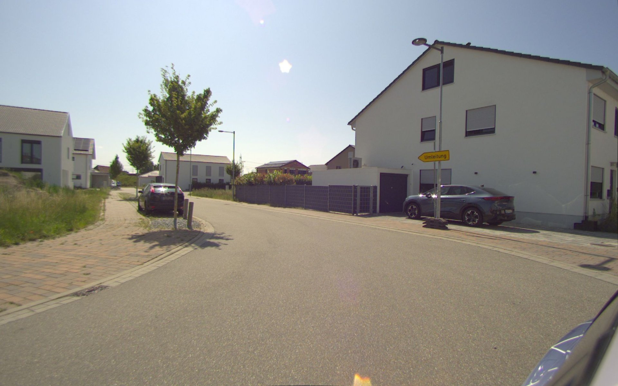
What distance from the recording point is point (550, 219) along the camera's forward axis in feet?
43.5

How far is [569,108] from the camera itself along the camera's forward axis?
1275cm

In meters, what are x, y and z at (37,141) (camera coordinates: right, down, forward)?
(-27.91, -4.79, 33.34)

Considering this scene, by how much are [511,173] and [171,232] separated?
1435cm

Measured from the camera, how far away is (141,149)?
28.2m

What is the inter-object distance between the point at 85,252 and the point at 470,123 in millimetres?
16602

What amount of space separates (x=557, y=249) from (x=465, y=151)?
9252mm

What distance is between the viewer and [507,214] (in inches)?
464

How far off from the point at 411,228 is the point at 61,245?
32.9 feet

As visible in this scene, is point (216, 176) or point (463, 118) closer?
point (463, 118)

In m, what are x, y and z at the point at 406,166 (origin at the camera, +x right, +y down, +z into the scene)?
(6.09, -1.33, 19.19)

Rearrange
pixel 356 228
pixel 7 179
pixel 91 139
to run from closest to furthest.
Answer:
pixel 356 228
pixel 7 179
pixel 91 139

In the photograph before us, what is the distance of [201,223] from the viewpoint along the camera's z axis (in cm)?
1242

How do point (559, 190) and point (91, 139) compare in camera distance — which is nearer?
point (559, 190)

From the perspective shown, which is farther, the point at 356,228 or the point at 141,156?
the point at 141,156

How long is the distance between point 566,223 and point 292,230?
36.3 ft

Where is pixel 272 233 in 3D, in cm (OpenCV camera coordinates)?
(-106, 137, 1036)

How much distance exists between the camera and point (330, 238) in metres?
9.40

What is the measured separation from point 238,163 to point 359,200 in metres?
47.5

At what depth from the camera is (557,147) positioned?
13.1 meters

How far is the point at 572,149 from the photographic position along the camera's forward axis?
41.6 feet

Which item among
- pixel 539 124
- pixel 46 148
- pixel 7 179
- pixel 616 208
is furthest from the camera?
pixel 46 148

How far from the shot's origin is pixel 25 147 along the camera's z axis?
35.2 m
